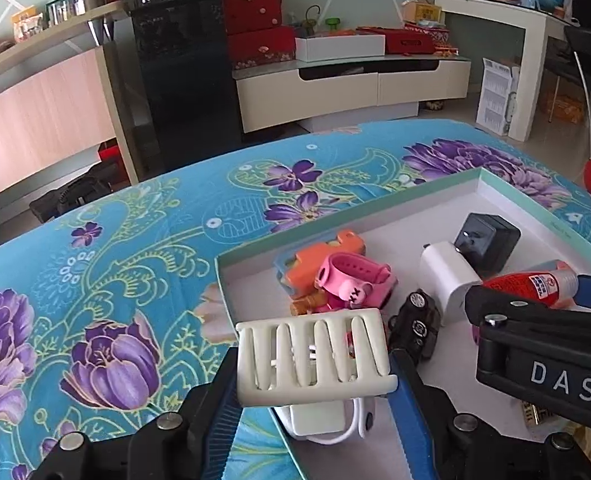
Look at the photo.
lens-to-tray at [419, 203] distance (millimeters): 317
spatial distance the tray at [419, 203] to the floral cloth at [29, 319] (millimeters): 403
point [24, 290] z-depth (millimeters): 285
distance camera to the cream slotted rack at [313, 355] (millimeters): 106
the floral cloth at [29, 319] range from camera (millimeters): 255
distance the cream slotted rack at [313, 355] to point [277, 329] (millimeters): 15
